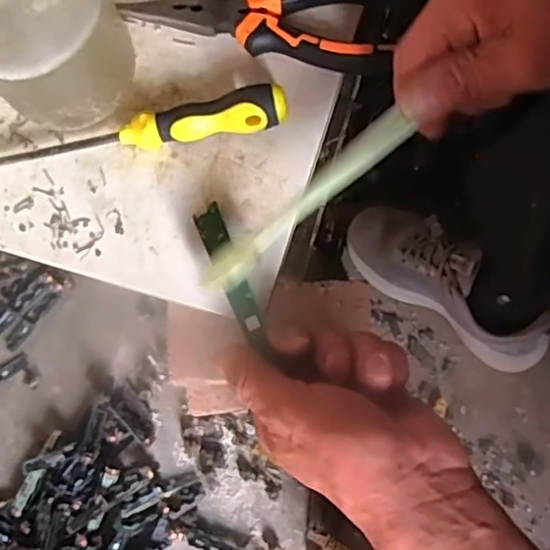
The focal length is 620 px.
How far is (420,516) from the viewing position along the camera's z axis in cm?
22.7

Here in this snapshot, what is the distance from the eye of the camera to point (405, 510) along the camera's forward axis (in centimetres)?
22.8

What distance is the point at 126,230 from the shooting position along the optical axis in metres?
0.32

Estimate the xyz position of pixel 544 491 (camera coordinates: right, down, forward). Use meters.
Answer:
(0.301, 0.242, 0.665)

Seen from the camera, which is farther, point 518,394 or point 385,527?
point 518,394

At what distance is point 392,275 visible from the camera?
702 millimetres

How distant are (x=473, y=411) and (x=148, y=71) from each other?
529 mm

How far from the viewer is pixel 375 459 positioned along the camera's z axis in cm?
23.5

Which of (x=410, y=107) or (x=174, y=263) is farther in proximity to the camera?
(x=174, y=263)

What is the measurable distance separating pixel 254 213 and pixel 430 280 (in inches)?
15.34

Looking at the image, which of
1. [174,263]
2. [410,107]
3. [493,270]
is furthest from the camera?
[493,270]

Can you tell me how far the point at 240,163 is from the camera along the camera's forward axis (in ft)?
1.08

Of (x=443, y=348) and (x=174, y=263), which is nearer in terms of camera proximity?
(x=174, y=263)

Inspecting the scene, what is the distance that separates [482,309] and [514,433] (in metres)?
0.17

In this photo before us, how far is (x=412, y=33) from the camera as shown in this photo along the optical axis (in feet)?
0.91

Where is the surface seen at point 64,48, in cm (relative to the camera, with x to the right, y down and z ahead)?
(-9.3, -10.0, 28.5)

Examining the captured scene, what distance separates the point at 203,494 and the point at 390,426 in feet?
1.66

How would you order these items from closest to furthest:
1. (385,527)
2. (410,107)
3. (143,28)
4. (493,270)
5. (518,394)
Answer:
(385,527), (410,107), (143,28), (493,270), (518,394)

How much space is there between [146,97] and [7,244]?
0.11 meters

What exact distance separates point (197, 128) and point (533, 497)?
57.3 cm

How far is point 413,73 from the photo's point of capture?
28.0 cm

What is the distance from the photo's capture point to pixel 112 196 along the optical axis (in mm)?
329

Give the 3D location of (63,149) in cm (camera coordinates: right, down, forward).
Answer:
(-10.9, -6.4, 33.0)
